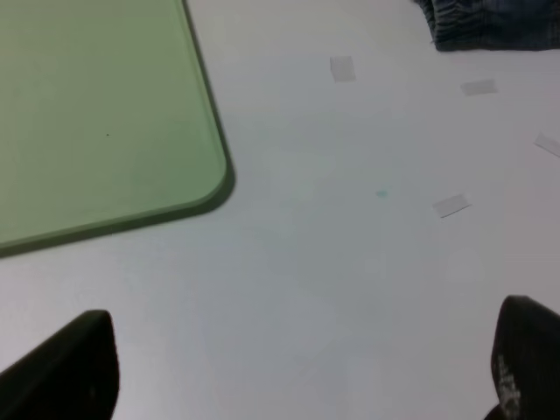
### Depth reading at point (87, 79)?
It's about 0.444 m away.

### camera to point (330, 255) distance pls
Maybe 0.379 m.

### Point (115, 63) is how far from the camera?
The camera is 0.455 m from point (115, 63).

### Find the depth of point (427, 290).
Its depth is about 0.367 m.

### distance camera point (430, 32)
0.496 m, roughly.

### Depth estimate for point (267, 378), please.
It's about 0.334 m away.

